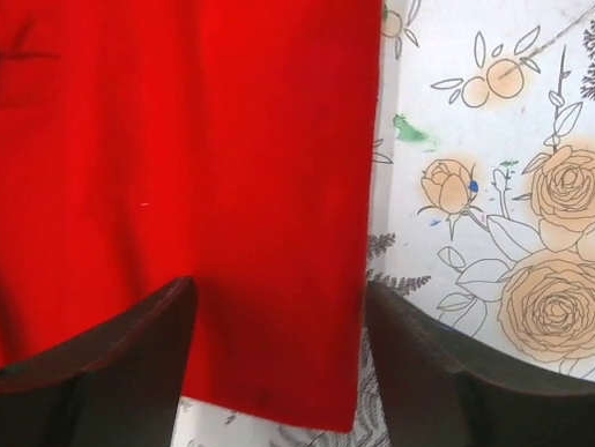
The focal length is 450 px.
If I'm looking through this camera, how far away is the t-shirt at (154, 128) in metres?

0.159 m

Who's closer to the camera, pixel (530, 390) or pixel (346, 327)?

pixel (530, 390)

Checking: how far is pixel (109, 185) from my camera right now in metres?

0.164 m

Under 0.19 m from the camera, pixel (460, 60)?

yep

